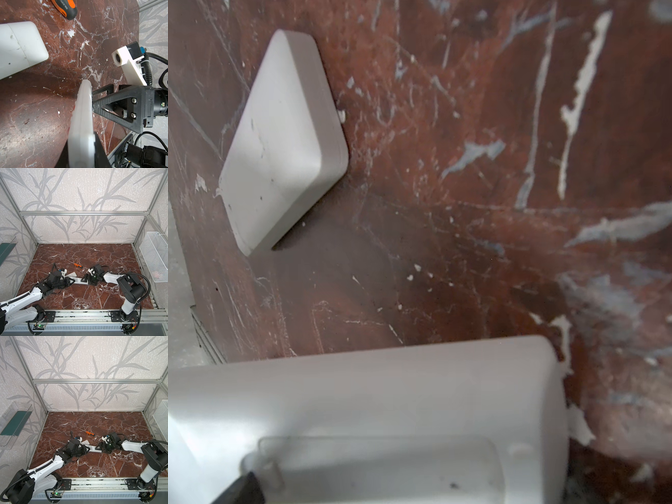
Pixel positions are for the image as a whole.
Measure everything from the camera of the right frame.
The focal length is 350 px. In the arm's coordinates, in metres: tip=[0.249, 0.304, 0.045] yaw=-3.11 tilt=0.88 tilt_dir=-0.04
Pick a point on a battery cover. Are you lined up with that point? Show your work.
Battery cover: pixel (382, 473)
Spot straight below the gripper: (399, 491)
Offset right in the picture ≈ 0.002 m
Offset up in the picture ≈ 0.013 m
Picture right, in the arm's axes = (cos(yaw), sin(yaw)) = (cos(-3.11), sin(-3.11)) = (-1.000, -0.032)
Picture up, in the arm's axes = (-sin(yaw), cos(yaw)) = (0.032, -1.000)
Move = offset right × picture right + offset up × picture up = 0.002 × (-1.000, -0.032) + 0.013 × (0.032, -1.000) = (-0.002, -0.013) m
Goal = tip + move = (0.249, 0.304) + (-0.002, -0.013) = (0.247, 0.291) m
Length of the move = √((-0.002)² + (-0.013)²) = 0.013 m
Lined up (within 0.02 m)? 0.013 < 0.02, so yes
